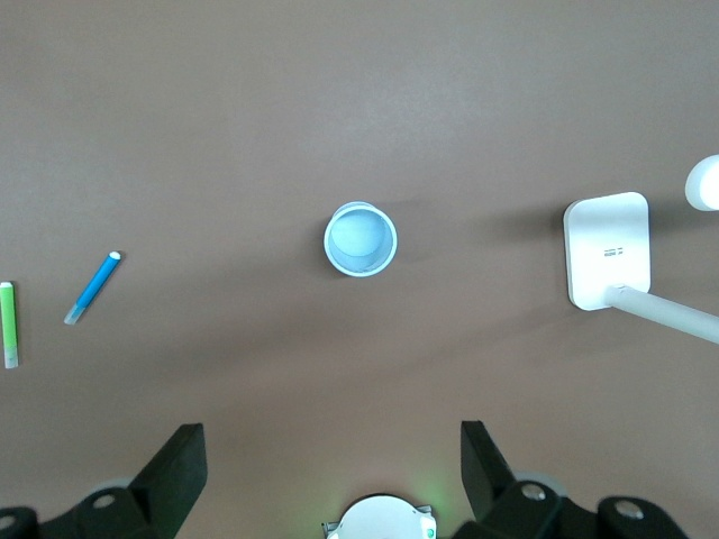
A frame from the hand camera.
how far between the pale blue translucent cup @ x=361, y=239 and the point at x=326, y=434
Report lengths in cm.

32.2

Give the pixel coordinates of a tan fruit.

not in view

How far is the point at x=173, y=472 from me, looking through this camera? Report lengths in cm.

12.4

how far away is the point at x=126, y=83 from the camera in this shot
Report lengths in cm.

57.9

